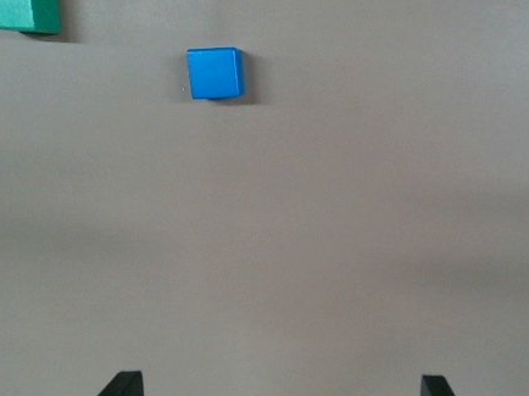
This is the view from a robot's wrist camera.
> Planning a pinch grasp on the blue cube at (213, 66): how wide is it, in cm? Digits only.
5.4
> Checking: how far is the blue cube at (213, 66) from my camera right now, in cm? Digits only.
48.1
